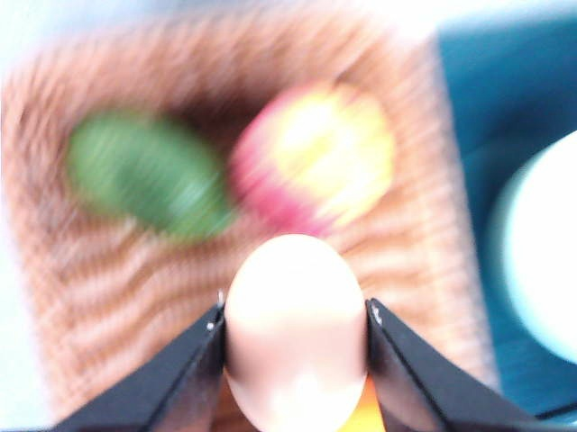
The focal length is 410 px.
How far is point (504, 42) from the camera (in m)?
0.281
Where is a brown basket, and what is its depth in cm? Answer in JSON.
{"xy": [114, 292], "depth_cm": 23.3}
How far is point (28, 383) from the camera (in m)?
0.243
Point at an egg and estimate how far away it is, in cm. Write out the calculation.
Pixel: (295, 312)
Edge pixels: (226, 333), (366, 333)
Apparent span = 366 - 226 = 140 px
Real span: about 3.9 cm
Depth = focal length * real span / apparent span = 410 * 3.9 / 140 = 11.4 cm
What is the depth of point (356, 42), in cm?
20.5
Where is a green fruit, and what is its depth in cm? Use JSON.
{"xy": [139, 166], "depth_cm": 19.1}
